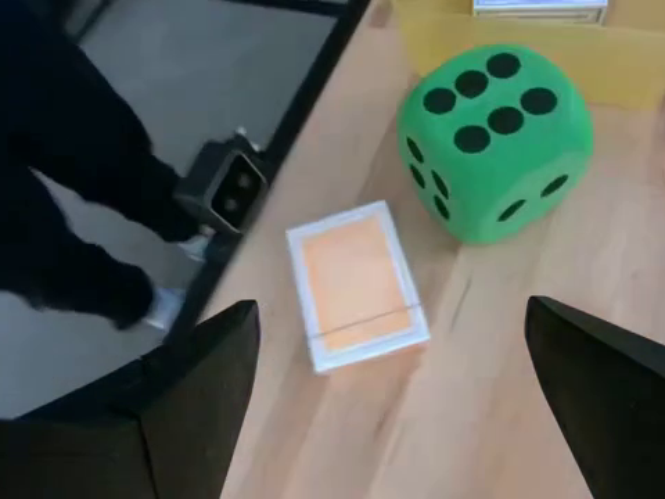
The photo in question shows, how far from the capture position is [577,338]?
0.08m

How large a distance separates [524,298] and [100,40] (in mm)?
2101

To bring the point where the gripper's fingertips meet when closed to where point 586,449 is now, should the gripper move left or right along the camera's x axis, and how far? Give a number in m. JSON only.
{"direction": "right", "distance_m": 0.031}

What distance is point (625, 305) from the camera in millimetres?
237

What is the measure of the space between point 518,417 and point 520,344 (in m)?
0.04

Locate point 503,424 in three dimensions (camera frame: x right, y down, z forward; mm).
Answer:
(90, 92, 231)

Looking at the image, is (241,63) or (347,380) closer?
(347,380)

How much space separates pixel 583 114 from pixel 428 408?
0.17m

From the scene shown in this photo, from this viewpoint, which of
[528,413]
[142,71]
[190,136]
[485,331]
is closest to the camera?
[528,413]

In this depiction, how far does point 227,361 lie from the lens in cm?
8.6

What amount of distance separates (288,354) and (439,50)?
8.55 inches

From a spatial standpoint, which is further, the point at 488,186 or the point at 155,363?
the point at 488,186

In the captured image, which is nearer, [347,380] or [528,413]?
[528,413]

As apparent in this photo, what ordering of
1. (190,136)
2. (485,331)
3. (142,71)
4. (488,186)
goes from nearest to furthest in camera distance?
(488,186) → (485,331) → (190,136) → (142,71)

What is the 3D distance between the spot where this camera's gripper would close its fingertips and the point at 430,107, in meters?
0.15

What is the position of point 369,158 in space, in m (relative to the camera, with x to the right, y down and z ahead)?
(0.026, -0.064, 0.316)

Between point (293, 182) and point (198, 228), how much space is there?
73mm

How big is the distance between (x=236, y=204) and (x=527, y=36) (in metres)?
0.20

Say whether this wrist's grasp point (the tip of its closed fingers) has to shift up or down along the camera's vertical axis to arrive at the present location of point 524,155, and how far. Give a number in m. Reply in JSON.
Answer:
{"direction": "up", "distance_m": 0.062}

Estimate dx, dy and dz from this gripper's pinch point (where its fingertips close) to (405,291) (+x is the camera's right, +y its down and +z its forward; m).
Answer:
(0.024, 0.006, 0.145)

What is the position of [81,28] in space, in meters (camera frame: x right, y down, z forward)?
(-1.045, -0.922, 1.925)

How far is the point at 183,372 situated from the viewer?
2.80 inches

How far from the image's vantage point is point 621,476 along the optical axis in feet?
0.24

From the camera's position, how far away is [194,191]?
27.3cm

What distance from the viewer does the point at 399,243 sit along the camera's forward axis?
0.27 meters

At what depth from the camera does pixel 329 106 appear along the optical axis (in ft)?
1.13

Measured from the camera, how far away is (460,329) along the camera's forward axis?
0.26m
